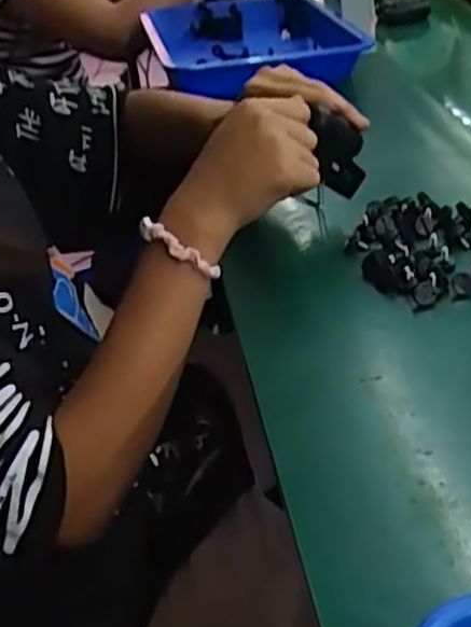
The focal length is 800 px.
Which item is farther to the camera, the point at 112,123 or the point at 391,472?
the point at 112,123

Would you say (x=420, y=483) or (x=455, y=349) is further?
(x=455, y=349)

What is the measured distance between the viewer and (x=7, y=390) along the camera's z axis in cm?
55.6

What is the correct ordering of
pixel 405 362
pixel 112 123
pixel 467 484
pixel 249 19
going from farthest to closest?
1. pixel 249 19
2. pixel 112 123
3. pixel 405 362
4. pixel 467 484

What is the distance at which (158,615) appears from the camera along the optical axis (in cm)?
64.4

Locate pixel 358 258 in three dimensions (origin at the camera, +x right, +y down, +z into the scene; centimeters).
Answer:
(9.6, -4.3, 62.4)

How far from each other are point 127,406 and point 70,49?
119.7 cm

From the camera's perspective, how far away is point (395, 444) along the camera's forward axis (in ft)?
1.427

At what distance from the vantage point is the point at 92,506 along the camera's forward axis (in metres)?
0.560

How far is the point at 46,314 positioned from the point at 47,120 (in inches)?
10.75

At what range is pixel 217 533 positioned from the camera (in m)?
0.682

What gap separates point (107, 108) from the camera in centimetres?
90.9

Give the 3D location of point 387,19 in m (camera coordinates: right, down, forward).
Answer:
(0.236, -0.456, 1.247)

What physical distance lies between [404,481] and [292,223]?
1.078 ft

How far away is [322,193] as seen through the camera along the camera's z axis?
0.696 m

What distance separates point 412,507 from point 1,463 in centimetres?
28.7

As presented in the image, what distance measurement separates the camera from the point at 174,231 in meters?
0.571

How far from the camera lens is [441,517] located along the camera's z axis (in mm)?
395

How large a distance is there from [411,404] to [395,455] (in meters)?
0.047

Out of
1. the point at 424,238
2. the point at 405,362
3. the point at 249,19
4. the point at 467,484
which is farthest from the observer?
the point at 249,19

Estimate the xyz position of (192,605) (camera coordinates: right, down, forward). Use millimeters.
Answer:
(-35, 236, 646)

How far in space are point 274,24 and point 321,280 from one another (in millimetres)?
711

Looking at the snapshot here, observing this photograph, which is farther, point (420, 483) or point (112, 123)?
point (112, 123)
